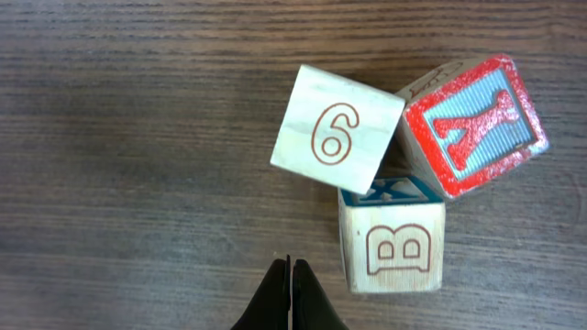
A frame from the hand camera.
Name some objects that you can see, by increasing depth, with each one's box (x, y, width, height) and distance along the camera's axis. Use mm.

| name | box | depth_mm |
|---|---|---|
| wooden alphabet block | [397, 54, 151, 144] | 80 |
| wooden alphabet block | [271, 65, 133, 128] | 83 |
| wooden alphabet block | [338, 176, 107, 117] | 89 |

